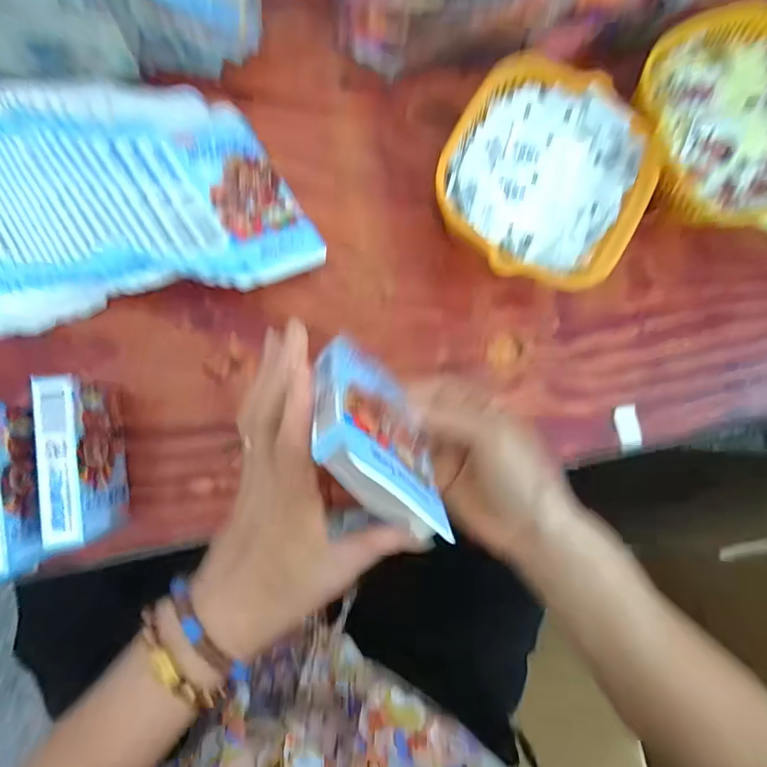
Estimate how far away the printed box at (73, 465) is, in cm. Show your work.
Edge pixels: (69, 374), (82, 548)
Physical size ~ 10.7 cm
Size in the image = sqrt((82 - 69)**2 + (548 - 374)**2) = 174 px
Focal length ~ 480 px
Depth = focal length * physical size / size in the image = 480 * 10.7 / 174 = 29.5 cm
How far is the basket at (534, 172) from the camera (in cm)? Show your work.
Edge pixels: (607, 73), (496, 273)
Physical size ~ 16.6 cm
Size in the image = sqrt((607 - 496)**2 + (273 - 73)**2) = 229 px
Depth = focal length * physical size / size in the image = 480 * 16.6 / 229 = 34.8 cm
